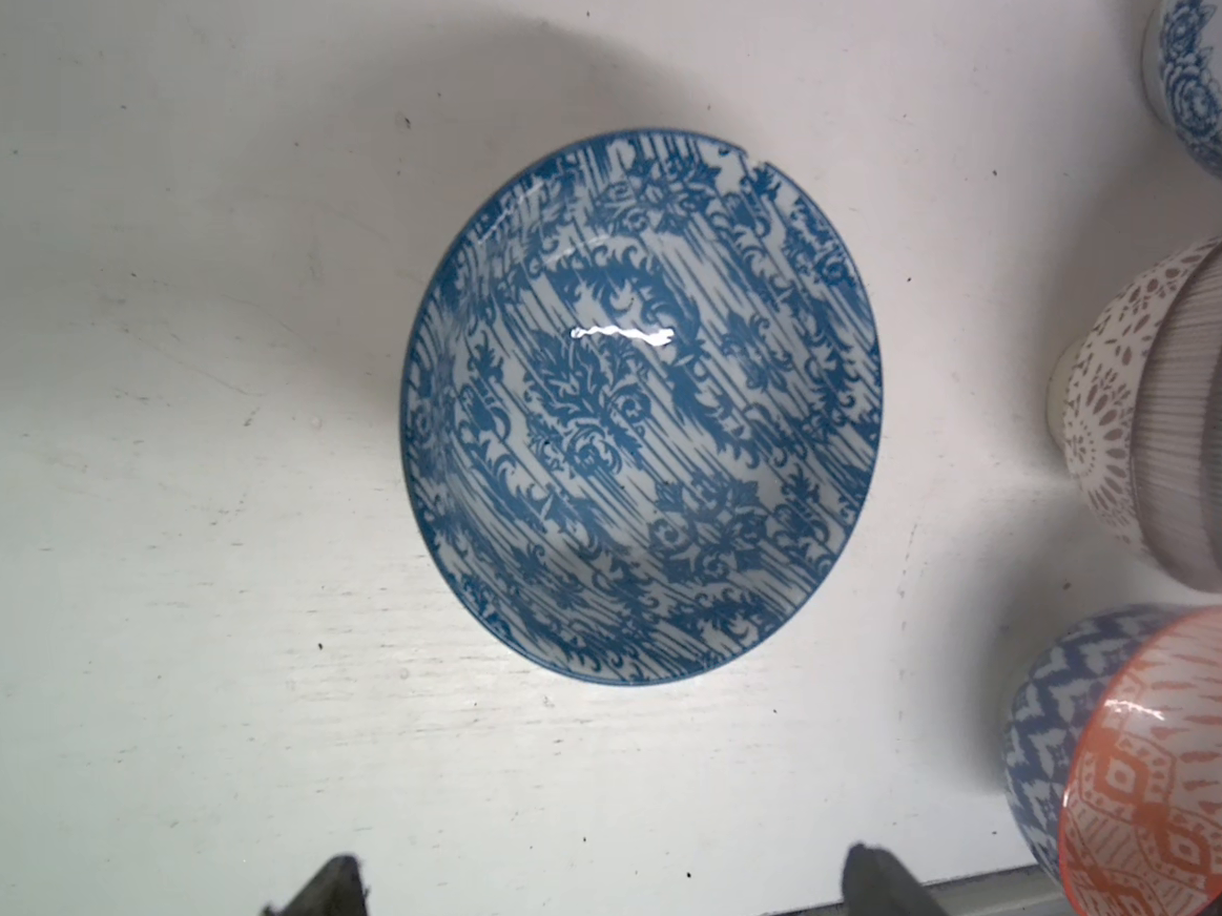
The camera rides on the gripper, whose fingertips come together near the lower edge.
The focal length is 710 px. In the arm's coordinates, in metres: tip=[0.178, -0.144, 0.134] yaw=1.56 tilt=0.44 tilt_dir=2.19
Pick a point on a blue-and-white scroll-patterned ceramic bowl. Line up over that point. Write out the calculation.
Blue-and-white scroll-patterned ceramic bowl: pixel (639, 408)
Going straight down, the gripper lands at: (506, 663)
Error right in the picture ≈ 0.052 m
Error up in the picture ≈ 0.047 m
Picture right, in the arm's axes = (cos(yaw), sin(yaw)) = (cos(1.56), sin(1.56)) = (0.011, 1.000)
Picture up, in the arm's axes = (-sin(yaw), cos(yaw)) = (-1.000, 0.011)
Move = error right × picture right + error up × picture up = 0.052 × (0.011, 1.000) + 0.047 × (-1.000, 0.011) = (-0.046, 0.053) m
Goal = tip + move = (0.178, -0.144) + (-0.046, 0.053) = (0.132, -0.091) m
Distance to move = √((-0.046)² + 0.053²) = 0.070 m
Lined up before moving (within 0.02 m)? 0.070 ≥ 0.02, so no
